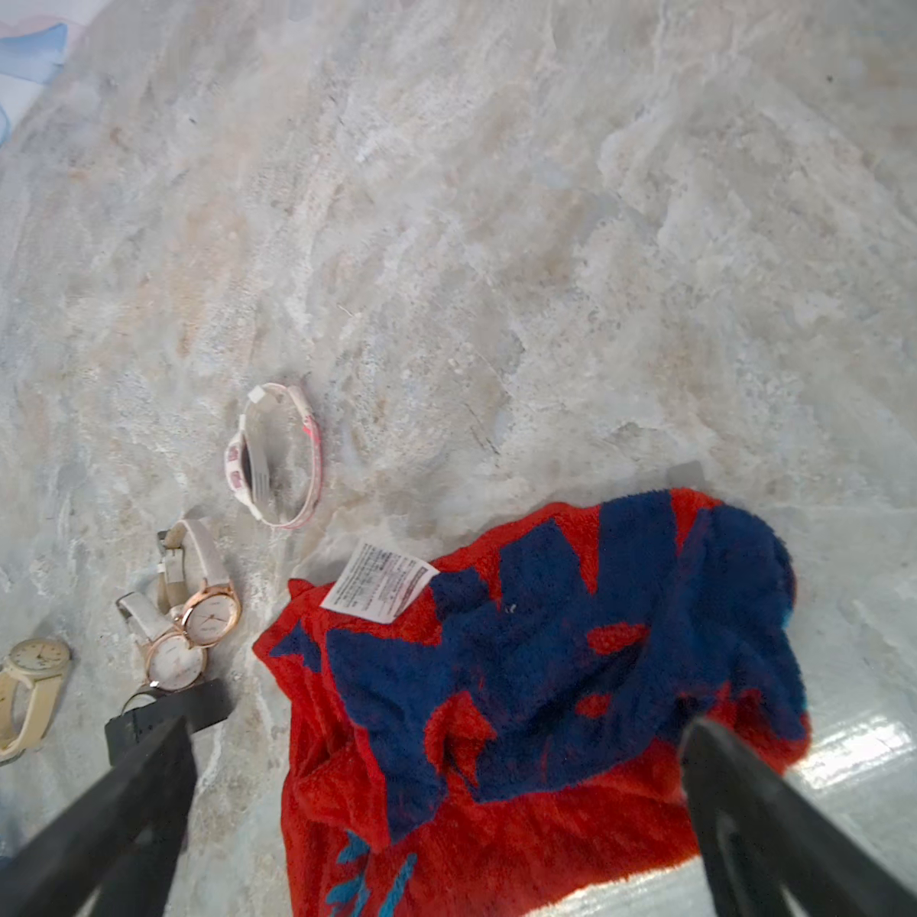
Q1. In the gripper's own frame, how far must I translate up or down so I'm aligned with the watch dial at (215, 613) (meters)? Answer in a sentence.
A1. The up/down offset of the watch dial at (215, 613) from the tool axis, in the tool frame, is 0.104 m down.

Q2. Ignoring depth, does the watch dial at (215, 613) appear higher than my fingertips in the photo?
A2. Yes.

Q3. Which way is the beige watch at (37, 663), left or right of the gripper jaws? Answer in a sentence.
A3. To grasp the beige watch at (37, 663), the jaws have to slide left.

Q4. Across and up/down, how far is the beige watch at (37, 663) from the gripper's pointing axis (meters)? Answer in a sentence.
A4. The sideways and vertical offset from the gripper's axis to the beige watch at (37, 663) is 0.253 m left and 0.155 m down.

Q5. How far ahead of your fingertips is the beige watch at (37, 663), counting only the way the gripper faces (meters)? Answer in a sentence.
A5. Along the tool axis, the beige watch at (37, 663) sits beyond the tool tip by 0.162 m.

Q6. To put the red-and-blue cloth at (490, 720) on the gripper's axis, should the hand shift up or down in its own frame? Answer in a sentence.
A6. In the gripper frame, the vertical direction toward the red-and-blue cloth at (490, 720) is down.

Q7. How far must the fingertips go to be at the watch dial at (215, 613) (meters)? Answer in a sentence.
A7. The straight-line distance between the gripper tips and the watch dial at (215, 613) is 0.222 m.

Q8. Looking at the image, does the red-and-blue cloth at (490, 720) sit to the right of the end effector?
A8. Yes.

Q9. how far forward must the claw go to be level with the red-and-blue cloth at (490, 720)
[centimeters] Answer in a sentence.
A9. The gripper's remaining advance to be level with the red-and-blue cloth at (490, 720) is 7.4 cm.

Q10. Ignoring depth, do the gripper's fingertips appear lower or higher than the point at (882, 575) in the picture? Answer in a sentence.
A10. The gripper's fingertips are lower in the picture.

